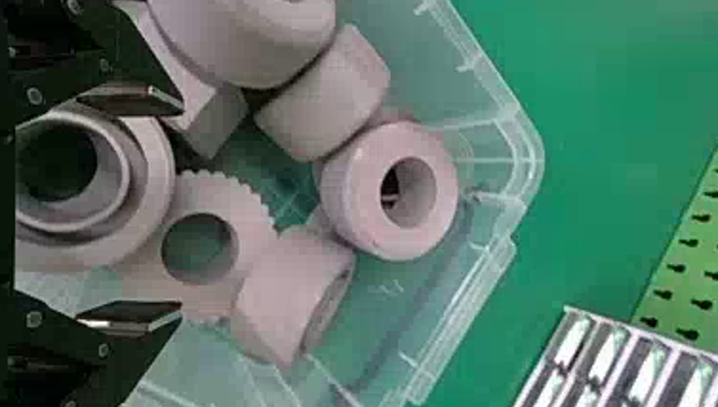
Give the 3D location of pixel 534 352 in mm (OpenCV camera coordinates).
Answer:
(228, 195, 529)

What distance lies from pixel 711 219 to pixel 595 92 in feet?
1.018

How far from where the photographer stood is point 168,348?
243 mm

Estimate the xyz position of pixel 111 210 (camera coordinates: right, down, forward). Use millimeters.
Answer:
(-126, 3, 209)

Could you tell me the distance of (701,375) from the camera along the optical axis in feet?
1.305

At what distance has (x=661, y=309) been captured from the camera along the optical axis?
0.605 metres

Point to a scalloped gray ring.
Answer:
(240, 208)

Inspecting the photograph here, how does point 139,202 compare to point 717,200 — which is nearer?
point 139,202

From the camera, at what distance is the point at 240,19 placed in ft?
0.641

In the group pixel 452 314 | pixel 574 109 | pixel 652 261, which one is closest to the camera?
pixel 452 314

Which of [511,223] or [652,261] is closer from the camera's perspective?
[511,223]

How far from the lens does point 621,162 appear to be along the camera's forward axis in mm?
583

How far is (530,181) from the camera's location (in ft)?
0.968

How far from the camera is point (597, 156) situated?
1.827 feet

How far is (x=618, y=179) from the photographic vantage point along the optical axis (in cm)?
58.2

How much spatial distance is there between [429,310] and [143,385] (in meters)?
0.175

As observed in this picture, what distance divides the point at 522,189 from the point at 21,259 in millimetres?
295

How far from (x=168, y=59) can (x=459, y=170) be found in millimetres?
235
